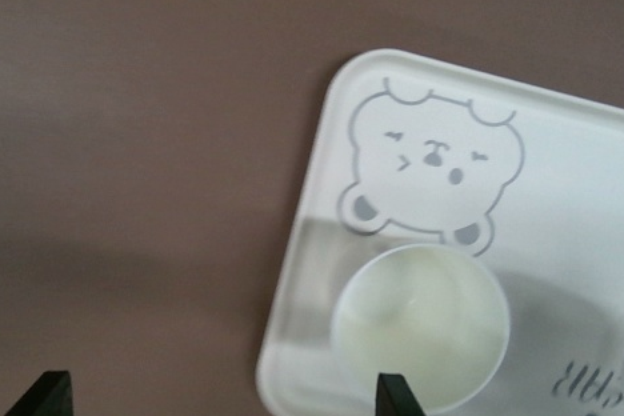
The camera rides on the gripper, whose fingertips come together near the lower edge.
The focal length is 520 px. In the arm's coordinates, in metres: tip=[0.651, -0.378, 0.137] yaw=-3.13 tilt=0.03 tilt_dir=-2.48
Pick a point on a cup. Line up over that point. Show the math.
Cup: at (422, 314)
Where the gripper would land: (234, 294)
Error right in the image: about 0.110 m
Error up in the image: about -0.013 m
Image right, in the arm's axes = (cos(yaw), sin(yaw)) = (cos(-3.13), sin(-3.13)) = (-1.000, -0.012)
Image up, in the arm's axes = (-sin(yaw), cos(yaw)) = (0.012, -1.000)
Move = error right * image right + error up * image up = 0.110 * (-1.000, -0.012) + (-0.013) * (0.012, -1.000) = (-0.110, 0.012) m
Target = tip + move = (0.651, -0.378) + (-0.110, 0.012) = (0.541, -0.366) m
Distance to move = sqrt((-0.110)^2 + 0.012^2) = 0.111 m
Already lined up (within 0.02 m)? 0.111 >= 0.02, so no
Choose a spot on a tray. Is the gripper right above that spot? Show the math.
Tray: at (552, 186)
Where the gripper would land: (234, 294)
Error right in the image: about 0.187 m
Error up in the image: about 0.060 m
Image right, in the arm's axes = (cos(yaw), sin(yaw)) = (cos(-3.13), sin(-3.13)) = (-1.000, -0.012)
Image up, in the arm's axes = (-sin(yaw), cos(yaw)) = (0.012, -1.000)
Move = error right * image right + error up * image up = 0.187 * (-1.000, -0.012) + 0.060 * (0.012, -1.000) = (-0.186, -0.062) m
Target = tip + move = (0.651, -0.378) + (-0.186, -0.062) = (0.465, -0.440) m
Distance to move = sqrt((-0.186)^2 + (-0.062)^2) = 0.196 m
Lined up (within 0.02 m)? 0.196 >= 0.02, so no
